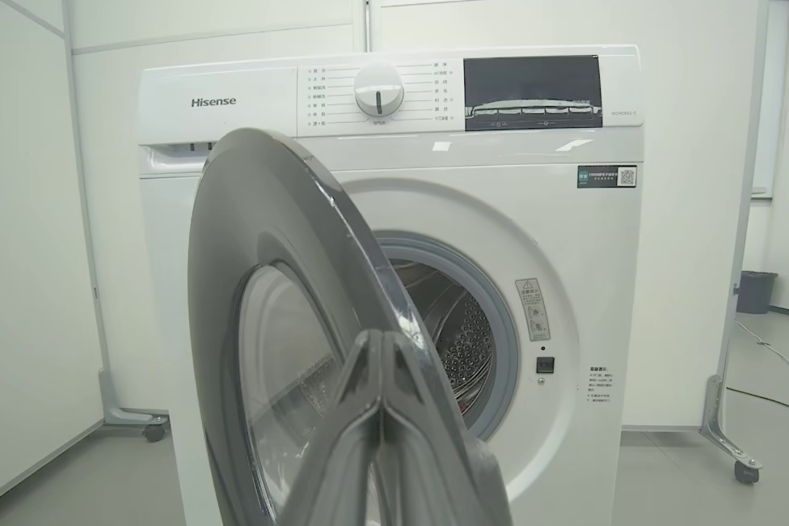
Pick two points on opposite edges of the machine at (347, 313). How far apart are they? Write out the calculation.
True span: about 56.5 cm
Edges: (159, 316), (631, 309)
Span in pixels = sqrt((631 - 159)^2 + (316 - 309)^2) = 472 px
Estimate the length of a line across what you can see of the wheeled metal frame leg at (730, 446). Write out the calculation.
True span: about 23.7 cm
Edges: (706, 393), (747, 483)
Span in pixels = sqrt((747 - 706)^2 + (483 - 393)^2) = 99 px
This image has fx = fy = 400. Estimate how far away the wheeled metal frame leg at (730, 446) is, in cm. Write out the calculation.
Distance = focal length * true span / span in pixels = 400 * 23.7 / 99 = 95.8 cm
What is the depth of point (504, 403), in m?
0.49
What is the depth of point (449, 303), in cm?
50.4
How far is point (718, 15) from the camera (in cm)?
84.5
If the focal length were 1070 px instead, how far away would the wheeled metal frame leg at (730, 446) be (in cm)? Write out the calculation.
Distance = focal length * true span / span in pixels = 1070 * 23.7 / 99 = 256.2 cm
